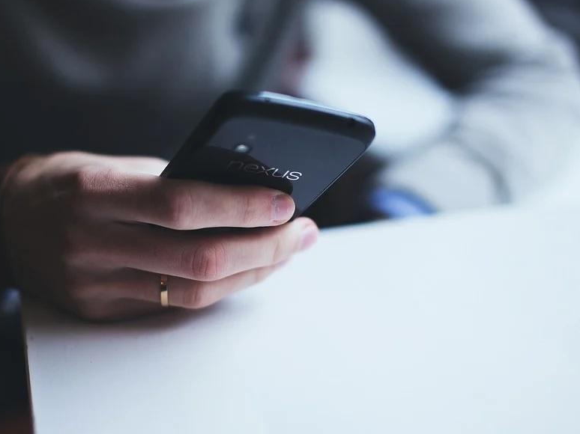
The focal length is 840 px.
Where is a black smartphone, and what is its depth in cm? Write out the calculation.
Pixel: (273, 145)
Edge pixels: (177, 153), (373, 139)
Size in the image = sqrt((373 - 177)^2 + (153 - 139)^2) = 196 px
True size: about 7.8 cm
Distance from the camera = focal length * true size / size in the image = 840 * 7.8 / 196 = 33.4 cm
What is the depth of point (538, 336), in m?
0.403
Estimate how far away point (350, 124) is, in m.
0.328
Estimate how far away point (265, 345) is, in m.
0.385
